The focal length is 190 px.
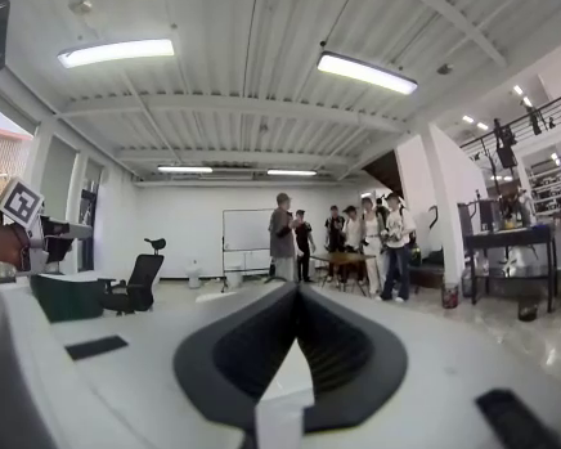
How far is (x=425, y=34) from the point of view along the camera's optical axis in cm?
99.6

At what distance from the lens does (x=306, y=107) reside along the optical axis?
233.1 cm

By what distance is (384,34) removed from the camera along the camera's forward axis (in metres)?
1.113

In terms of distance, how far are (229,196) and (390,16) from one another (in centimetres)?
504.2

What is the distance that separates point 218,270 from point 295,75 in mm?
4732

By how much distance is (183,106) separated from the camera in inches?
78.33

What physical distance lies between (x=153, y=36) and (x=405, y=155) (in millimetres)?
4311

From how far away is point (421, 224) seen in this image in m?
3.126

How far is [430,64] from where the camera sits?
1371 millimetres

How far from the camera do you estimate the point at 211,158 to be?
373.3 cm

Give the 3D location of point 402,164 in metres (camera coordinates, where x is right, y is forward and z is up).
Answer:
(2.395, 3.235, 1.121)

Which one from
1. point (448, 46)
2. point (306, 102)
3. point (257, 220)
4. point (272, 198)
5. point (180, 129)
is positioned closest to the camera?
point (448, 46)

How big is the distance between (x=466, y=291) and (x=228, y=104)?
4022mm

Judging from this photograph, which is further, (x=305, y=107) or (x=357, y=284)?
(x=357, y=284)

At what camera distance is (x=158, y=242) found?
8.056 ft

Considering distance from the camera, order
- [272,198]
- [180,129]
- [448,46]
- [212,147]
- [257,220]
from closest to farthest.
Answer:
1. [448,46]
2. [180,129]
3. [212,147]
4. [257,220]
5. [272,198]

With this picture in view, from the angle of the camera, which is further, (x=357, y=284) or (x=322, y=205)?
(x=322, y=205)

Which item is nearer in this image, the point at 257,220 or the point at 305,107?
the point at 305,107

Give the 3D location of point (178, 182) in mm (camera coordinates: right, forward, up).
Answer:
(-2642, 4622, 1007)

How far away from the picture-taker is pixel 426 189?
310.3 cm

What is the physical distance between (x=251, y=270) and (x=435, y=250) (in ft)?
12.548

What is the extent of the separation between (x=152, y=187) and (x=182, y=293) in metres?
2.988

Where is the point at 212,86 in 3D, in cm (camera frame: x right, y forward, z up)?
(-86.7, 192.9, 163.1)
